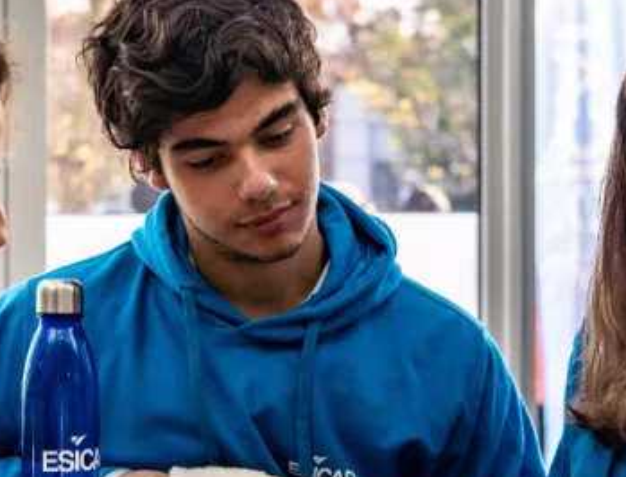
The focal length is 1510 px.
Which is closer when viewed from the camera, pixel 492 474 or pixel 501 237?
pixel 492 474

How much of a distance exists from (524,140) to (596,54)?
38 cm

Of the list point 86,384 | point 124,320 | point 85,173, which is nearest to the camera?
point 86,384

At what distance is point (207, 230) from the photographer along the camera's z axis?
6.90ft

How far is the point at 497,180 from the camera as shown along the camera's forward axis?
3319mm

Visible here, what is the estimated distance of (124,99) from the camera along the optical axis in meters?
2.13

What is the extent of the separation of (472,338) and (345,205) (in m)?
0.30

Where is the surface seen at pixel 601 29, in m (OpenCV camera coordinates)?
(0.68, -0.49, 3.55)

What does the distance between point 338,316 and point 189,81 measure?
1.31ft

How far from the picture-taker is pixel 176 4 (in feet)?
6.96

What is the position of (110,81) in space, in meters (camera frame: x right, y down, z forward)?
(-0.29, -0.23, 2.19)

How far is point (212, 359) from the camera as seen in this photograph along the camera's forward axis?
214 centimetres

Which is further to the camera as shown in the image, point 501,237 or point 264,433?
point 501,237

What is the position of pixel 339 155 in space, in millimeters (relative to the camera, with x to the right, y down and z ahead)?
(64, -197, 3577)

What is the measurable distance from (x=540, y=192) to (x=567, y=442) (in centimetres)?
149

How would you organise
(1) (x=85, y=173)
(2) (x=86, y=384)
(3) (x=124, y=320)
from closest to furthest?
(2) (x=86, y=384)
(3) (x=124, y=320)
(1) (x=85, y=173)

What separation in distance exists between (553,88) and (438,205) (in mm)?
372

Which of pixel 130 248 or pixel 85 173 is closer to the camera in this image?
pixel 130 248

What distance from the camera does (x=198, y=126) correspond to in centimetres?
205

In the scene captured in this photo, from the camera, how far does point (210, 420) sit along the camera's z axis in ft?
6.89

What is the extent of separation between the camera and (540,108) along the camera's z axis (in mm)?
3398

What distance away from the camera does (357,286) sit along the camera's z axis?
217 centimetres

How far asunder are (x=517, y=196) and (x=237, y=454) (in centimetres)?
139
